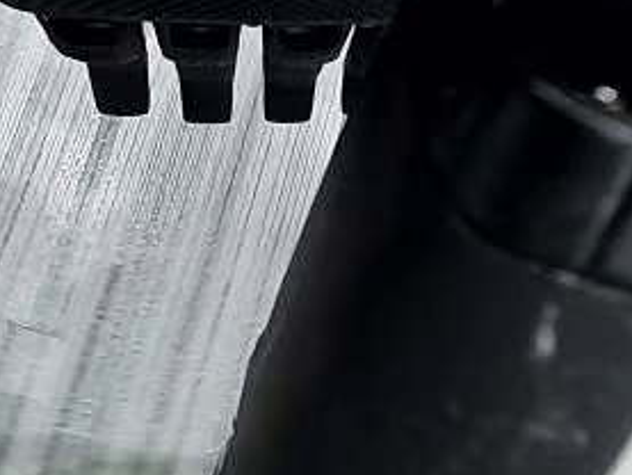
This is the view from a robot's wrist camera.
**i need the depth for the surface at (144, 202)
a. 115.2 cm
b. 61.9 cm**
b

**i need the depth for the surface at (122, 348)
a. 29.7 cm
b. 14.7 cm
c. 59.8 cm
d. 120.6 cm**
c

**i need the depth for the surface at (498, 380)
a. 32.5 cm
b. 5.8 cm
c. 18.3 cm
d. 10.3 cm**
b

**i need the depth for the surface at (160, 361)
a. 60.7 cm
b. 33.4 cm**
a

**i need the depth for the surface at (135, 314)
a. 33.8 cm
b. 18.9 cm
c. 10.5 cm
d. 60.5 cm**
d

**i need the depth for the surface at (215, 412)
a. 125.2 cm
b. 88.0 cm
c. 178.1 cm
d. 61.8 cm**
d

